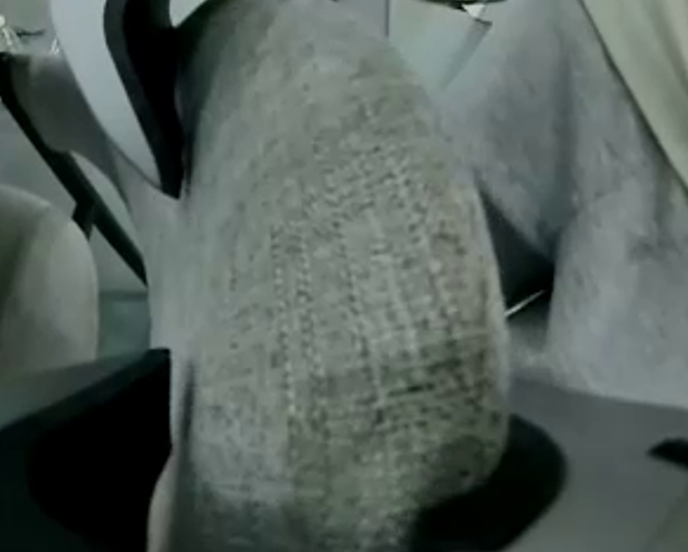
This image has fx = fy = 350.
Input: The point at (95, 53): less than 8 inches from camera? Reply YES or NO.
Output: YES
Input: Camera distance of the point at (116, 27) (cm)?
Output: 9.3 centimetres or so.
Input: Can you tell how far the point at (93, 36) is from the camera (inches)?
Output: About 3.6 inches.
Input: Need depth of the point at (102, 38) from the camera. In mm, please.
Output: 93 millimetres from the camera.
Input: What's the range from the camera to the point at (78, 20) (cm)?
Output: Its depth is about 8.6 centimetres.
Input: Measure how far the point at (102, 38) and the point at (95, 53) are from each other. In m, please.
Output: My estimate is 0.006 metres.
